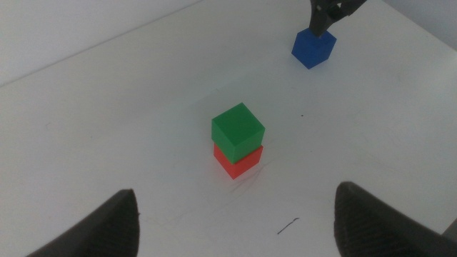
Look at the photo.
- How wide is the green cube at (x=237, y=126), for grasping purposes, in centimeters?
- 6.5 cm
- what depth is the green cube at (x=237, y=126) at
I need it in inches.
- 16.1 in
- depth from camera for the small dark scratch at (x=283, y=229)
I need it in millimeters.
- 448 mm
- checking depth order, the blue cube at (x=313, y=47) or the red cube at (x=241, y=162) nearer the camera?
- the red cube
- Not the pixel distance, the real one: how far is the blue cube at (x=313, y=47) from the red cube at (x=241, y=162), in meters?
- 0.274 m
